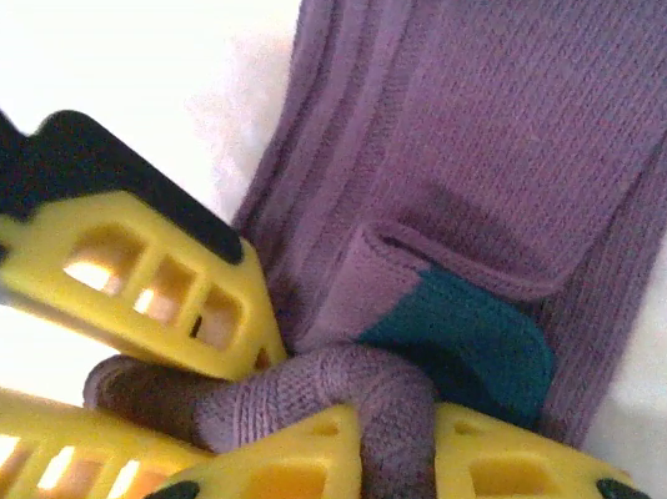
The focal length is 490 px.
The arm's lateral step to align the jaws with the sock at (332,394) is 0.01 meters to the left.
